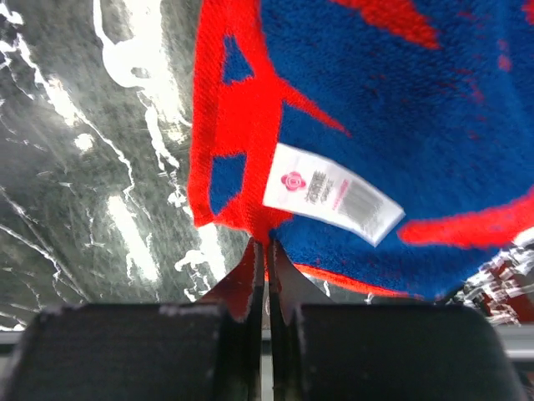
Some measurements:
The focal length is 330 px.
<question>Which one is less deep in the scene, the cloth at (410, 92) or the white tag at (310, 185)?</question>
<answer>The cloth.</answer>
